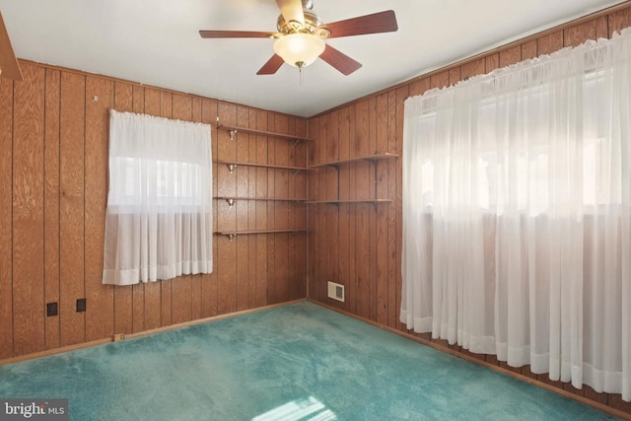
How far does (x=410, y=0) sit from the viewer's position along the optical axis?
205 cm

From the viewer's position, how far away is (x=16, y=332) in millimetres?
2832

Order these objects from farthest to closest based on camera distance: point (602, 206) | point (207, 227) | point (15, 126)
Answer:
point (207, 227)
point (15, 126)
point (602, 206)

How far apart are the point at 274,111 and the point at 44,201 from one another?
2572 millimetres

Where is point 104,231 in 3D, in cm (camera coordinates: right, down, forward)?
(-197, 19, 321)

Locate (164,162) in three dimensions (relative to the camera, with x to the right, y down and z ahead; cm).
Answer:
(-150, -48, 343)

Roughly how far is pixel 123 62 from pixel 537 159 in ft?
10.8

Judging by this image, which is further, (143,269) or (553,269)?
(143,269)

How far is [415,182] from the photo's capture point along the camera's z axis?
121 inches

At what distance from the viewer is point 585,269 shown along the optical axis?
2.15 metres

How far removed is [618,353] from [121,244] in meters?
3.78

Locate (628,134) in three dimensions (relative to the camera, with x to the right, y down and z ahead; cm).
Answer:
(179, -43, 197)

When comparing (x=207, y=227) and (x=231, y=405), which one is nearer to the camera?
(x=231, y=405)

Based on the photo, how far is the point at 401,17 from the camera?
7.30 feet

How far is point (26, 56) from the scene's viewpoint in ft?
9.14

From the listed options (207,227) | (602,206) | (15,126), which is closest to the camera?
(602,206)

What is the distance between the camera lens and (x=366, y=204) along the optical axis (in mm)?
3791

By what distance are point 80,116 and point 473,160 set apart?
3.38m

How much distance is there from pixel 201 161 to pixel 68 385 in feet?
7.27

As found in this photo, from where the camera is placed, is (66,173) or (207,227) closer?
(66,173)

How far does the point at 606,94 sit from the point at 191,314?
12.9ft

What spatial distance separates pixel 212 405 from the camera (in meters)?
2.18

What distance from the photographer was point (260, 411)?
211cm
